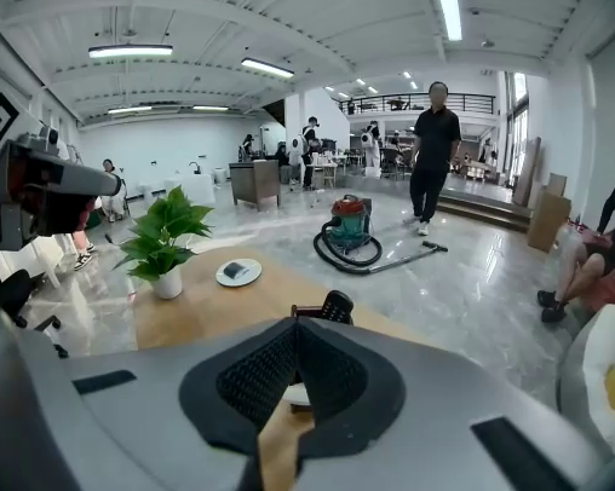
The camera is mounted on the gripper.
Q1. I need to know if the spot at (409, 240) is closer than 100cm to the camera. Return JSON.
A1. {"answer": false}

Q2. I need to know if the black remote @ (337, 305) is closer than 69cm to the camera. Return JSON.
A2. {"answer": true}

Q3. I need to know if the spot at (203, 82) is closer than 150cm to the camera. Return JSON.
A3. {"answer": false}

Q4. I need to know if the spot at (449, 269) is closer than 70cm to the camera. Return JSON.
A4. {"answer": false}

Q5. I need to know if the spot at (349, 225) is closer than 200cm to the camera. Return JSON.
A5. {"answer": true}

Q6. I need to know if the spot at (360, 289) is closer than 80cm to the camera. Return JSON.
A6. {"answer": false}

